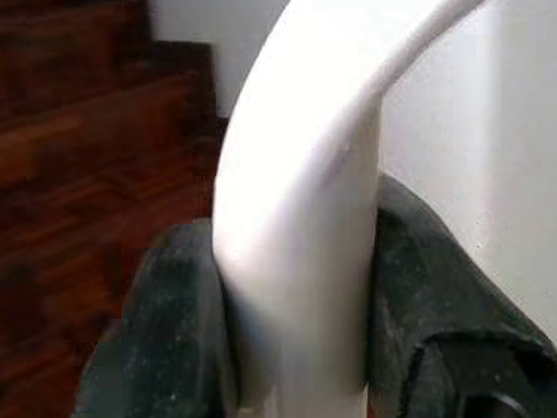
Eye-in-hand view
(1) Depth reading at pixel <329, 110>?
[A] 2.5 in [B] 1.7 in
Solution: [A]
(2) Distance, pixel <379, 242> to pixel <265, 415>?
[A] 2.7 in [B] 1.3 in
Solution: [B]
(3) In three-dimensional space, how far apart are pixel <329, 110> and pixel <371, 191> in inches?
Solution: 0.4 in
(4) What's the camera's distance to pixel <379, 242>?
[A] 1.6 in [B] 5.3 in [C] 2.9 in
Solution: [C]
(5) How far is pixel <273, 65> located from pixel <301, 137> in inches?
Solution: 0.4 in
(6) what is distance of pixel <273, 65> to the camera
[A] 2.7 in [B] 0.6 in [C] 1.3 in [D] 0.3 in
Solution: [A]
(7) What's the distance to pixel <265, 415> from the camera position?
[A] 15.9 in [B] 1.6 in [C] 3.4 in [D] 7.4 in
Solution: [C]
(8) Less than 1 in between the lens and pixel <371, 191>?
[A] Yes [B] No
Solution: [B]
